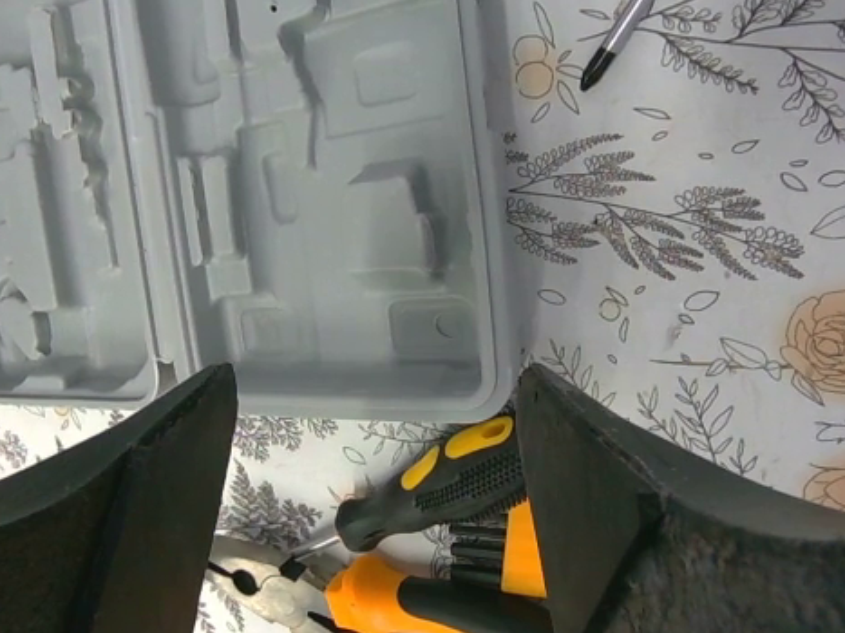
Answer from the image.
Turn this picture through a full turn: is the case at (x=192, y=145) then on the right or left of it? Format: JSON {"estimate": "left"}
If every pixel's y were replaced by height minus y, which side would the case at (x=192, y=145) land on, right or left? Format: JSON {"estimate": "left"}
